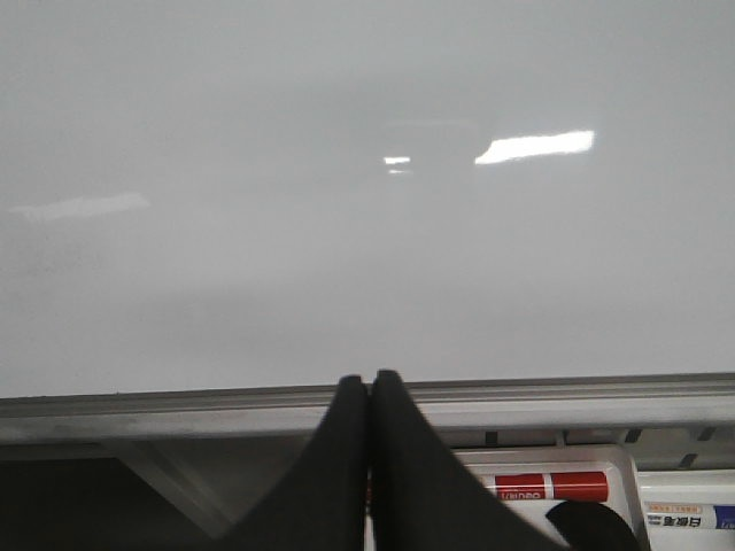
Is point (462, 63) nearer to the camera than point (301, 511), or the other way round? Point (301, 511).
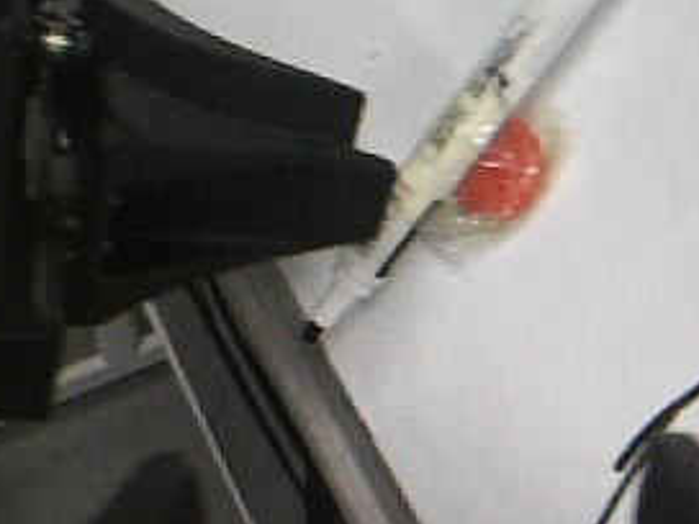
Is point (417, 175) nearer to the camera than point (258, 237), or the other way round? Point (258, 237).
